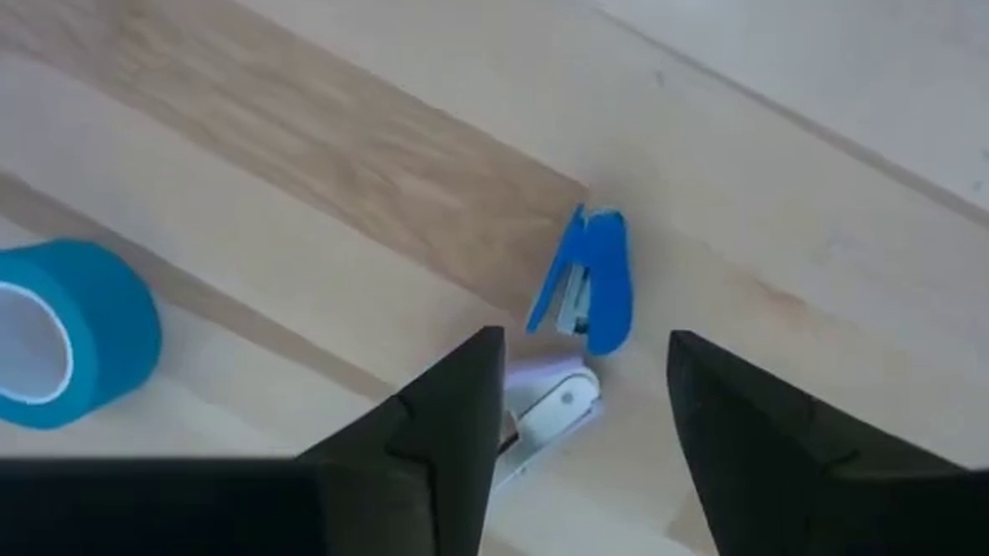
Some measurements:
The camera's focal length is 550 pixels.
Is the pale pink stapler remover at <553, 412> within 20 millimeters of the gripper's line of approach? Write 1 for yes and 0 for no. 0
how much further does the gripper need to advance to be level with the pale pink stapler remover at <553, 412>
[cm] 4.2
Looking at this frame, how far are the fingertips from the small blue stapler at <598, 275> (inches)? 1.7
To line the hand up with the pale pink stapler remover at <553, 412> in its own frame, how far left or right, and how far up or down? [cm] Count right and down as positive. [-0.5, 4.6]
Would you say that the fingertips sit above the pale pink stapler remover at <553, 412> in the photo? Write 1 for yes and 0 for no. 1
